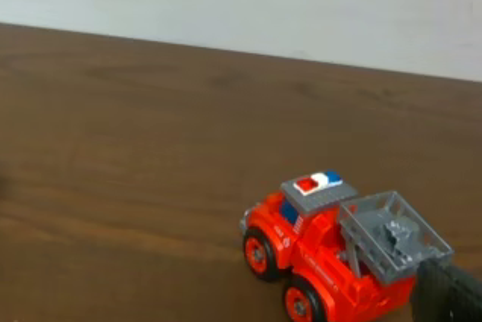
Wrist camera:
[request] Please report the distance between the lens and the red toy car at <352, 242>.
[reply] 25.0 centimeters
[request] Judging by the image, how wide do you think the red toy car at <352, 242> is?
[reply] 8.5 centimeters
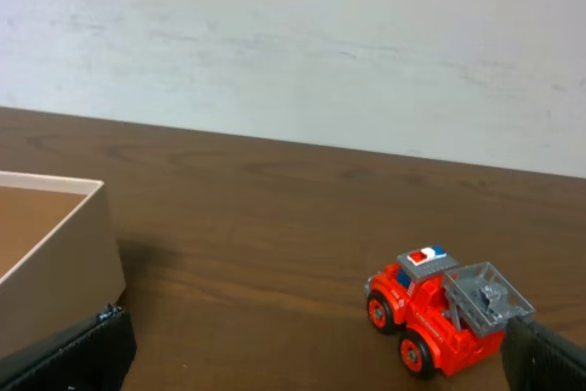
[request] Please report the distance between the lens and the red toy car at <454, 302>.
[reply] 25.0 centimeters
